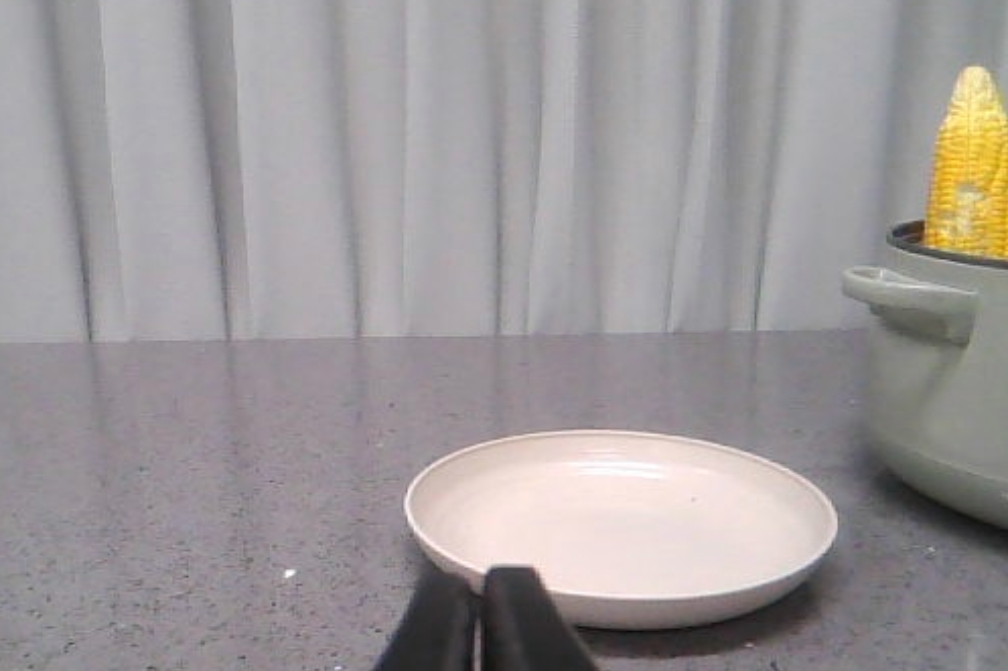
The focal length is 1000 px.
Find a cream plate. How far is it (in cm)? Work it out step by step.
Pixel: (648, 530)
Endpoints: (412, 529), (836, 529)
Apparent size = 836 − 412 = 424 px
True size ≈ 18.8 cm
Distance = focal length × true size ÷ apparent size = 1000 × 18.8 ÷ 424 = 44.3 cm
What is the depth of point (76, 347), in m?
0.900
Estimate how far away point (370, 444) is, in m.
0.636
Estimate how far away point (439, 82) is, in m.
0.860
